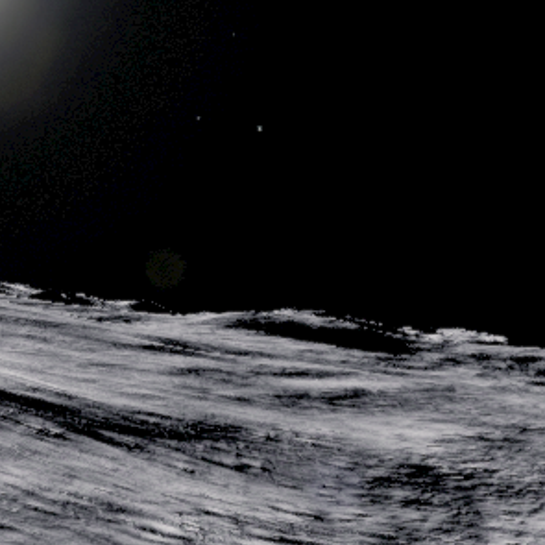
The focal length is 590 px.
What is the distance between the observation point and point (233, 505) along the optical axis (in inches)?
884

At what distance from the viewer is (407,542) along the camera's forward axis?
921 inches

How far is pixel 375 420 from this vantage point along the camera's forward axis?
5707 centimetres

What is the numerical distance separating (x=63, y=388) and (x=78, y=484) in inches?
819

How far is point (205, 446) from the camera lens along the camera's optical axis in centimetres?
3216

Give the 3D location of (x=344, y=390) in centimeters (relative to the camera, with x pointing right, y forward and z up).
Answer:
(874, 7245, -1534)

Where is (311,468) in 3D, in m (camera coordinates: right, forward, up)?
(2.17, 32.80, -11.52)

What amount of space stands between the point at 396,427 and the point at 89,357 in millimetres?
34816

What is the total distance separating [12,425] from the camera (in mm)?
23397

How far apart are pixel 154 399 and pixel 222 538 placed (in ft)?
87.9

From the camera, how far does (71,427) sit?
89.5 feet

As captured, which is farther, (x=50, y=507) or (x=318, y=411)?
(x=318, y=411)

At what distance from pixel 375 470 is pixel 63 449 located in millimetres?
20271

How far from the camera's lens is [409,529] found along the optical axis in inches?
1001

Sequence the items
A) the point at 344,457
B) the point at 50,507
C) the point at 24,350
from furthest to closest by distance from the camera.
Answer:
the point at 24,350
the point at 344,457
the point at 50,507

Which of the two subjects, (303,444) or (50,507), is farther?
(303,444)

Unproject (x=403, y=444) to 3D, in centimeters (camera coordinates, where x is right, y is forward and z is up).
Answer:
(1021, 4556, -1391)

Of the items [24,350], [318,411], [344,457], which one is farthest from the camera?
[24,350]

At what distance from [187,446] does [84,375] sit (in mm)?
21029

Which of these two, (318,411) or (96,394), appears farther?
(318,411)

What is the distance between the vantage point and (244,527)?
19.8 meters

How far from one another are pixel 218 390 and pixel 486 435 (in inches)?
1035

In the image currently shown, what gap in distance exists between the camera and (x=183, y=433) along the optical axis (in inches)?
1342
